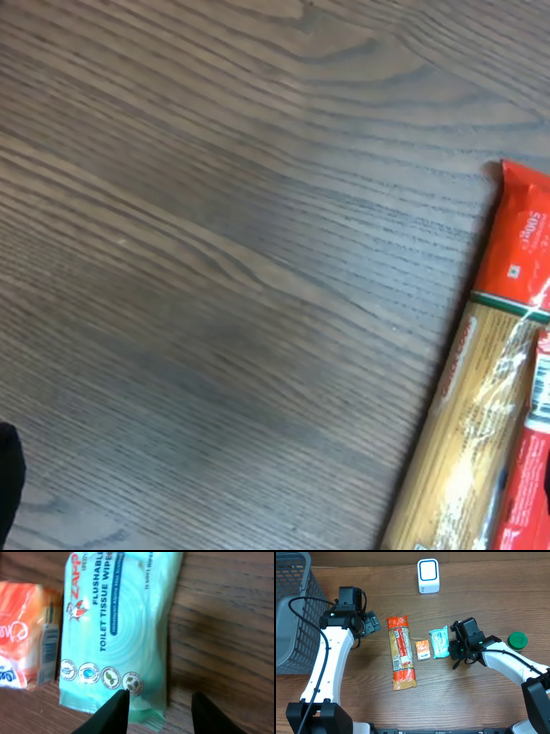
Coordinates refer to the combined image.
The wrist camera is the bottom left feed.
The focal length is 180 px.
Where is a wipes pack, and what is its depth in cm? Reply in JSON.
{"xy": [119, 618], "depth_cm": 10.4}
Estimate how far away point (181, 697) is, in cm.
12.1
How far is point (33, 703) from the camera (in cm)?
14.9
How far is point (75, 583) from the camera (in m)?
0.108
